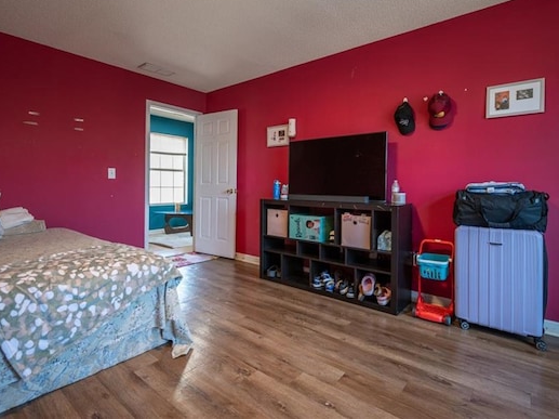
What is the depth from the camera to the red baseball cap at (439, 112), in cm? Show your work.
Opposite edges: (441, 90), (441, 130)
Real span across the view ~ 33.1 cm
Span in pixels = 130 - 90 = 40 px
Focal length ~ 310 px
Distance from the camera = focal length * real span / span in pixels = 310 * 33.1 / 40 = 256.5 cm
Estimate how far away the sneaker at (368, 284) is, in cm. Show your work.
Opposite edges: (367, 273), (367, 296)
Real span across the view ~ 19.9 cm
Span in pixels = 296 - 273 = 23 px
Distance from the camera = focal length * real span / span in pixels = 310 * 19.9 / 23 = 268.2 cm
